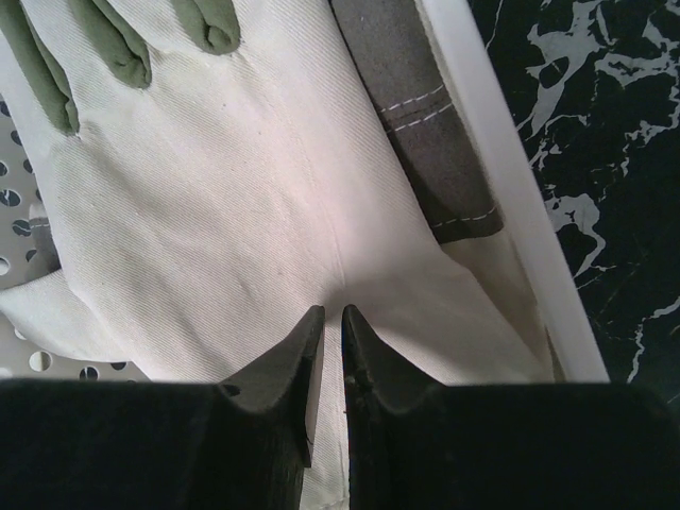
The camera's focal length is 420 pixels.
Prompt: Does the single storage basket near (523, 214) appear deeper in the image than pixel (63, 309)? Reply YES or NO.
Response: NO

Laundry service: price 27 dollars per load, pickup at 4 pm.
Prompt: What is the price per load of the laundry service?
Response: 27 dollars

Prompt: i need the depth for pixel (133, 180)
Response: 141mm

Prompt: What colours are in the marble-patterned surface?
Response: The marble-patterned surface is black or very dark green with whitish-grey veins.

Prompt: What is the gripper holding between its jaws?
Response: Nothing that can be seen.

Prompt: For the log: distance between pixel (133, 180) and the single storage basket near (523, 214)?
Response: 125mm

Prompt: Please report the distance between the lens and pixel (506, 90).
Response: 137mm

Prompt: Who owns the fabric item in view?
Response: Can't tell from the photo.

